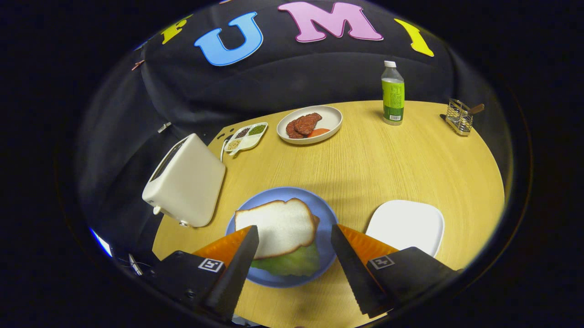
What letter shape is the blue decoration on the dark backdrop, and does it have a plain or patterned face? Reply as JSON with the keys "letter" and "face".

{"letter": "U", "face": "plain"}

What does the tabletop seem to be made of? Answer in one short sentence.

The tabletop seems to be made of light wood.

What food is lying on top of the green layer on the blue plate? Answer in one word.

Bread

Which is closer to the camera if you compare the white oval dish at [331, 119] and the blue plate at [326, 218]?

The blue plate

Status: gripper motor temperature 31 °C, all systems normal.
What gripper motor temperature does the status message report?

31 °C

